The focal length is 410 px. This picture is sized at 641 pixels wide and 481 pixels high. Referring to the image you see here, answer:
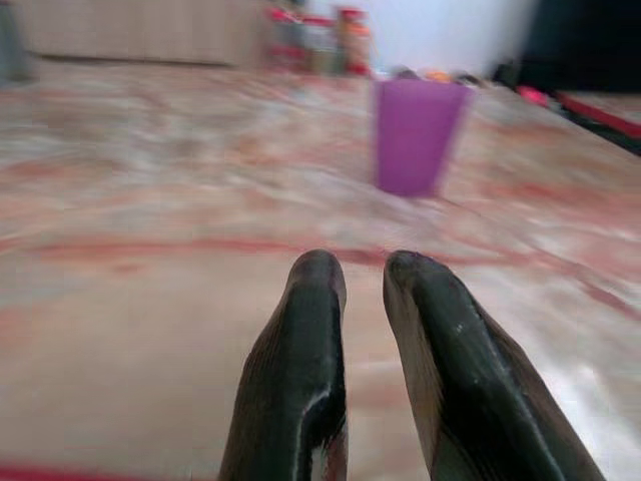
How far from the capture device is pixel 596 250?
24.5 centimetres

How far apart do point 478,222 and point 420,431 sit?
21.5 cm

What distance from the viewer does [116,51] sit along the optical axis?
0.94 m

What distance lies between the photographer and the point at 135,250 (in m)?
0.21

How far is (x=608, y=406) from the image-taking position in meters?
0.15

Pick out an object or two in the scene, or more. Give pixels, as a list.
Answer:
- cup [415, 136]

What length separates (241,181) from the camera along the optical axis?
0.29 m

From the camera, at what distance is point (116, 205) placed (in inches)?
9.83

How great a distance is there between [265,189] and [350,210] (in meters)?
0.06

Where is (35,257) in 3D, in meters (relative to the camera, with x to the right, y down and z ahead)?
(-0.141, 0.009, 0.199)

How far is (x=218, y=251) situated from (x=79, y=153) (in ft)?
0.64

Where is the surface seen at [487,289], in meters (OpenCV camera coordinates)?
(0.084, 0.026, 0.206)

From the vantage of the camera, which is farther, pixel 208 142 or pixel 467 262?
pixel 208 142

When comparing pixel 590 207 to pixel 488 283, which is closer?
pixel 488 283

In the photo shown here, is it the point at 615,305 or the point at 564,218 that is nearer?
the point at 615,305

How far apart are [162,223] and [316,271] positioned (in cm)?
17.8

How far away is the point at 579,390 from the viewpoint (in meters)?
0.15

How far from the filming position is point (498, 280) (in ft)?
0.70
